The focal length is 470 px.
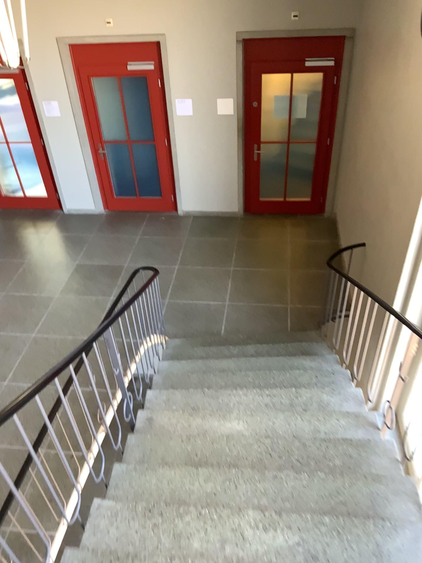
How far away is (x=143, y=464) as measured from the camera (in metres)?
2.72

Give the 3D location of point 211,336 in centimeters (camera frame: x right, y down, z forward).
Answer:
(1, 62, 480)

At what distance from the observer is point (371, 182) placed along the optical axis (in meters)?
4.30

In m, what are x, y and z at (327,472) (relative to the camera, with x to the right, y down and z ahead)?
(0.65, 1.09, 2.60)

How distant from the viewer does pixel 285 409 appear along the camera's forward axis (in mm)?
3277

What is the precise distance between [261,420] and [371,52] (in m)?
3.63

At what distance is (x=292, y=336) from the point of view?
16.0 feet

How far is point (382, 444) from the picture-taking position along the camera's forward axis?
9.36 feet

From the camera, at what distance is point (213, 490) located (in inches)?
95.8

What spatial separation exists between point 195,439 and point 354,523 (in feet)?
3.58

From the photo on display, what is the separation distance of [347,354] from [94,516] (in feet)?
7.88

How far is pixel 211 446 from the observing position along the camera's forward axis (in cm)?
286

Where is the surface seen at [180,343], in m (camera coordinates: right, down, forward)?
(-0.30, 0.68, 4.72)

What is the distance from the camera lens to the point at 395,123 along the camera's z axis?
3.62 metres

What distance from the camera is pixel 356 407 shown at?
3.32 m

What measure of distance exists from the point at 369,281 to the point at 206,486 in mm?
2531

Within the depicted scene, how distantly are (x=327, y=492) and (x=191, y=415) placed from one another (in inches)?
43.4
